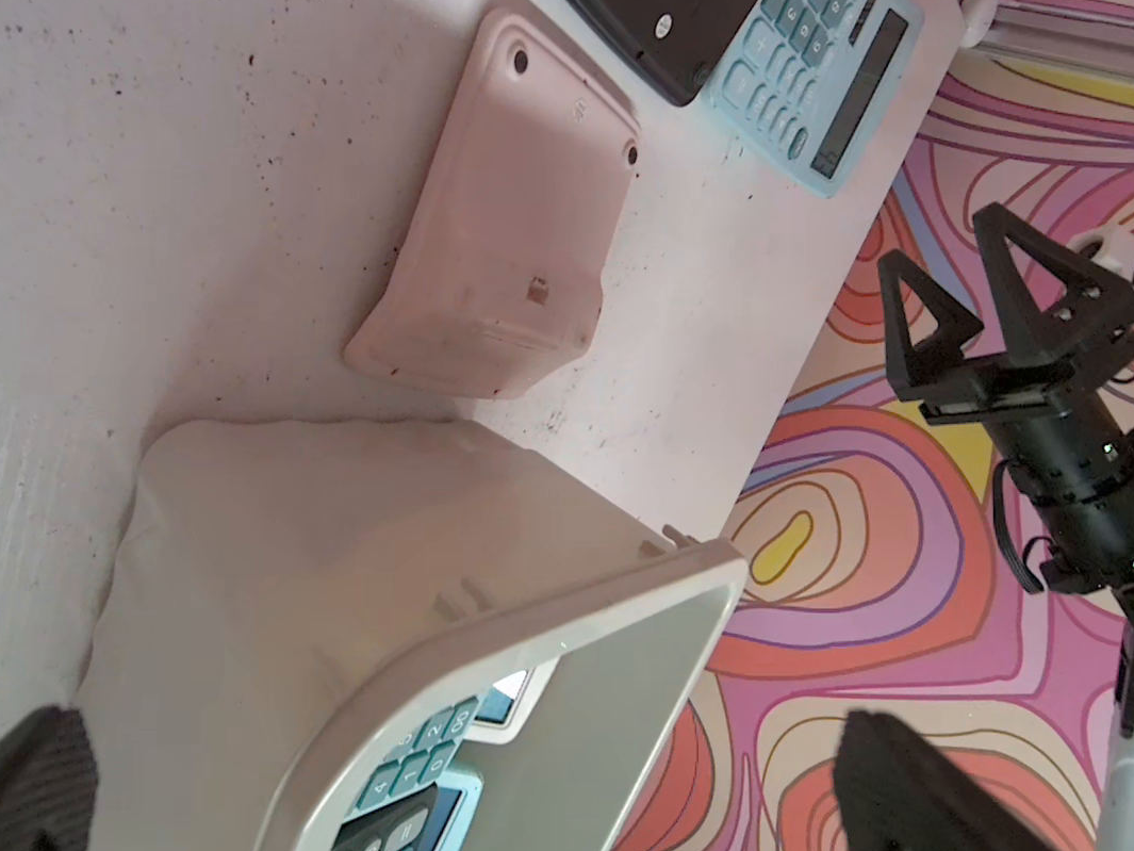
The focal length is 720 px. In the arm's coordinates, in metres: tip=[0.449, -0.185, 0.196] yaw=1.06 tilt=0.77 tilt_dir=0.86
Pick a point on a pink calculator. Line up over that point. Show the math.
Pink calculator: pixel (499, 219)
Spot straight below the gripper: (65, 262)
Error right in the image ≈ 0.144 m
Error up in the image ≈ -0.026 m (measured in the arm's xy plane; from this camera angle, the point appears above the landing spot)
Image right, in the arm's axes = (cos(yaw), sin(yaw)) = (cos(1.06), sin(1.06)) = (0.489, 0.872)
Image up, in the arm's axes = (-sin(yaw), cos(yaw)) = (-0.872, 0.489)
Move = error right * image right + error up * image up = 0.144 * (0.489, 0.872) + (-0.026) * (-0.872, 0.489) = (0.093, 0.113) m
Target = tip + move = (0.449, -0.185) + (0.093, 0.113) = (0.542, -0.072) m
Distance to move = sqrt(0.093^2 + 0.113^2) = 0.146 m
Lined up before the move (within 0.02 m)? 0.146 >= 0.02, so no
